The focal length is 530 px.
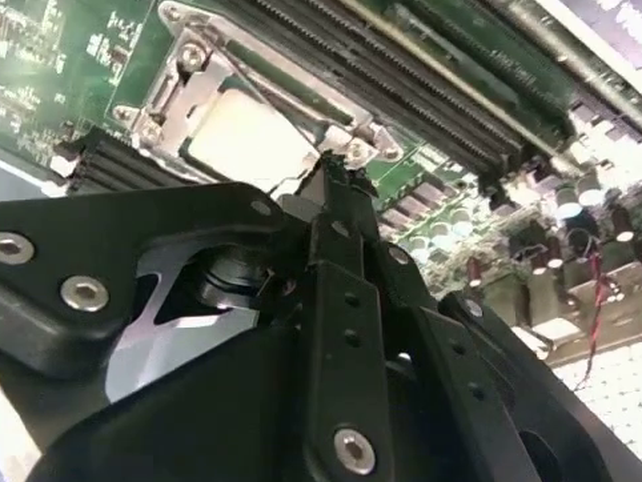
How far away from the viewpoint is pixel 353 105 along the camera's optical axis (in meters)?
0.189

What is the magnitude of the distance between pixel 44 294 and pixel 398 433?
0.053 m

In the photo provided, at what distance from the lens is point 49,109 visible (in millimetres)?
216

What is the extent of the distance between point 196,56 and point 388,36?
6.5 cm

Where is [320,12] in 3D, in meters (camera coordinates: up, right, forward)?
(0.071, 0.000, 0.162)

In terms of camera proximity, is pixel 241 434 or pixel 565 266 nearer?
pixel 241 434

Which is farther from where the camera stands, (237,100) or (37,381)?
(237,100)

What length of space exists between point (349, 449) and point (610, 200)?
18.4 centimetres

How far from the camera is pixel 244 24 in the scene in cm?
17.0

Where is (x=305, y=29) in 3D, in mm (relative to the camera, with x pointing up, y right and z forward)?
(68, -5, 168)

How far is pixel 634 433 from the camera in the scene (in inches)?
7.84

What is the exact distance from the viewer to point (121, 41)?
0.603 ft

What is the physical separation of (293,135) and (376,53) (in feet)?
0.145

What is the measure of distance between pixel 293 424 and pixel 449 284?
0.690ft

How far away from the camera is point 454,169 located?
0.207 metres

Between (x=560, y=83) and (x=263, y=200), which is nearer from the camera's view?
(x=263, y=200)

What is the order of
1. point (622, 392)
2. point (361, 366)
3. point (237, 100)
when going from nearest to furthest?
point (361, 366) < point (237, 100) < point (622, 392)

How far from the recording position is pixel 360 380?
0.245ft

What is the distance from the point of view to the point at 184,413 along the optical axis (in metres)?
0.066

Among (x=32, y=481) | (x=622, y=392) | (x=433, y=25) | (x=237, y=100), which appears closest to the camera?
(x=32, y=481)

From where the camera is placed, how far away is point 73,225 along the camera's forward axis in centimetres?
7.9

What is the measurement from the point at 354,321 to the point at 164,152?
160 millimetres

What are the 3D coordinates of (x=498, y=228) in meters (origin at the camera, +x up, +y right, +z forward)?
(0.006, 0.076, 0.229)
